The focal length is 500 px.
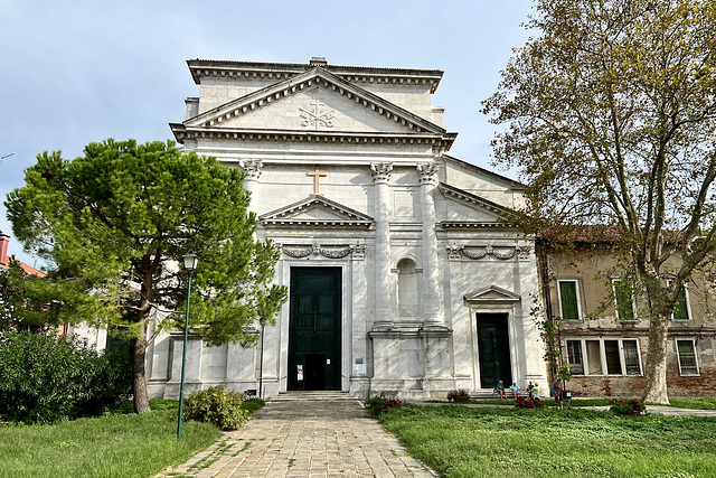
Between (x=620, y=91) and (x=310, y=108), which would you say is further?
(x=310, y=108)

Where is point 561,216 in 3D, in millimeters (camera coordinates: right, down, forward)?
(7823, -862, 19391)

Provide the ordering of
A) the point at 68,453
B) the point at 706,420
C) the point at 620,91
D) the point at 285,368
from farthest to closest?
the point at 285,368, the point at 620,91, the point at 706,420, the point at 68,453

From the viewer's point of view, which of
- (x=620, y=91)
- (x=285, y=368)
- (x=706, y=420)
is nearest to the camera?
(x=706, y=420)

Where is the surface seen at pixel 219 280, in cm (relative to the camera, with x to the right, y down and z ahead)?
(-389, 117, 1418)

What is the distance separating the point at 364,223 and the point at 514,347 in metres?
9.50

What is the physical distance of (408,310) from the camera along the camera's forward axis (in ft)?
81.5

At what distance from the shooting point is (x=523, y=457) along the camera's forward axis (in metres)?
8.70

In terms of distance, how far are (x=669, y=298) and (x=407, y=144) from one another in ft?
45.0

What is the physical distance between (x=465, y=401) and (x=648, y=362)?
7.22 meters

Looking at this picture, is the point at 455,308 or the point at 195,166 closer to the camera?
the point at 195,166

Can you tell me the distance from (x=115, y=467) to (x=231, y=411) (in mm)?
5960

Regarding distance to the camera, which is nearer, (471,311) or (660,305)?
(660,305)

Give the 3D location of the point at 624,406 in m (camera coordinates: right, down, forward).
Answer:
(8.32, 5.23, 15.69)

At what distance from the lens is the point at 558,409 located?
16750mm

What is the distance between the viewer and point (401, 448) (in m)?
10.9

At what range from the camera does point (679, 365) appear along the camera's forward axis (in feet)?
82.8

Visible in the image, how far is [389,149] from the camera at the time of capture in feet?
85.9

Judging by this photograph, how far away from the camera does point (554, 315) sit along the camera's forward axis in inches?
1007

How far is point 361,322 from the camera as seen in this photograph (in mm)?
24078

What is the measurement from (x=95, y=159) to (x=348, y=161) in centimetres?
1369

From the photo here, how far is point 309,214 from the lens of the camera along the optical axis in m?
25.0

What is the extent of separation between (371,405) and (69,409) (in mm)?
9084
